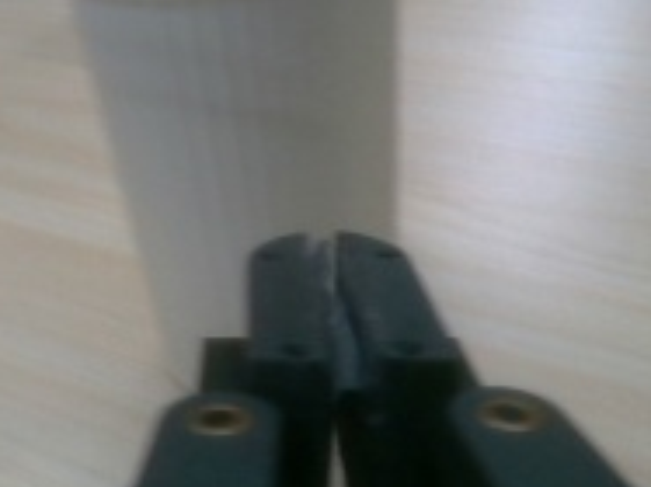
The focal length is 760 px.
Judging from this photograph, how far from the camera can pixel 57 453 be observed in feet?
0.630

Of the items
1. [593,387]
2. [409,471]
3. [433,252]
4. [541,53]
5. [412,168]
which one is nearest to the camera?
[409,471]

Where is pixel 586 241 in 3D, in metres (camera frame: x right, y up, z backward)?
(0.083, 0.001, -0.252)

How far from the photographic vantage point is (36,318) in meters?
0.231

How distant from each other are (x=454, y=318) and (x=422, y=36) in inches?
7.49

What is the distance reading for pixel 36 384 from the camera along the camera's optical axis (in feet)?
0.691

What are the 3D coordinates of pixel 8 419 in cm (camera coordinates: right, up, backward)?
(-8.7, -4.8, -20.1)

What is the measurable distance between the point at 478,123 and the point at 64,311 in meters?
0.176

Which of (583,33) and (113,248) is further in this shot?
(583,33)

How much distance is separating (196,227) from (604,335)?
0.126 m

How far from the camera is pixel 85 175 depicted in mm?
292

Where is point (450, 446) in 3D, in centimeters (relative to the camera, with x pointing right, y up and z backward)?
(1.1, -1.9, -7.1)

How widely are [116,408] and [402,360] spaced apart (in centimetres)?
14.5

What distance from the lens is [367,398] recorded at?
80 millimetres

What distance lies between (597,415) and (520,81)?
0.176 meters

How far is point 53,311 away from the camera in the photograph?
23.3cm

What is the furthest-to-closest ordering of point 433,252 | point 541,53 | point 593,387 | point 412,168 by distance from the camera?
point 541,53
point 412,168
point 433,252
point 593,387

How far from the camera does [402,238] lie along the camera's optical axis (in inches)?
10.09

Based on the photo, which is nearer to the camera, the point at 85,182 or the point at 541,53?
the point at 85,182

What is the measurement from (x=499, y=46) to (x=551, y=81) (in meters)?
0.038

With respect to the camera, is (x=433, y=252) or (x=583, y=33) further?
(x=583, y=33)

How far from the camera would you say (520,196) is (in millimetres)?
272

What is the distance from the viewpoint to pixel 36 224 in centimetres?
26.8
